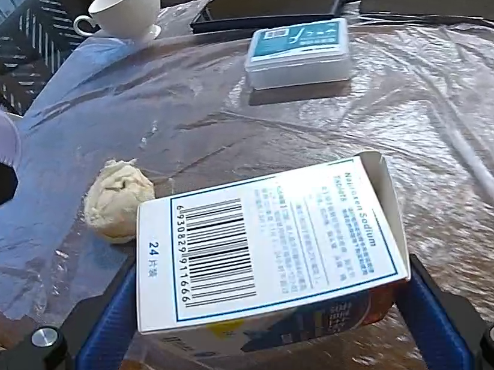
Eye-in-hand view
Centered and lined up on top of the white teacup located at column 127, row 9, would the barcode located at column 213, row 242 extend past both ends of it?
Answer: no
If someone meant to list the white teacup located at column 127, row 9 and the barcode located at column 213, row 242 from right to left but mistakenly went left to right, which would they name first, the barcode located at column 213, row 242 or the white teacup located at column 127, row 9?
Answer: the white teacup
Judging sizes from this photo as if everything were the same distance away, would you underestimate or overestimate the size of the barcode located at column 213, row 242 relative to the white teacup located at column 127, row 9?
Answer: overestimate
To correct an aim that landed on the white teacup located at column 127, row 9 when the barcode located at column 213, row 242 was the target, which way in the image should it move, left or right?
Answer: right
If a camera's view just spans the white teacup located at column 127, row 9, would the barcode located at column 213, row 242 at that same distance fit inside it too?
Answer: yes
